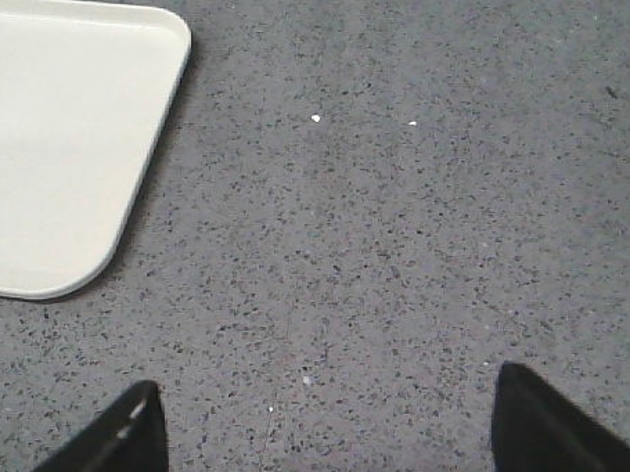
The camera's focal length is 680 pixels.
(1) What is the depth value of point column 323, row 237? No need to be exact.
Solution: 35 cm
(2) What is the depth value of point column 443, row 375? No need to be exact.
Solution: 31 cm
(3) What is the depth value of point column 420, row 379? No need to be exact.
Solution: 31 cm
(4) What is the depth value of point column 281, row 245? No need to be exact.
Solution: 35 cm
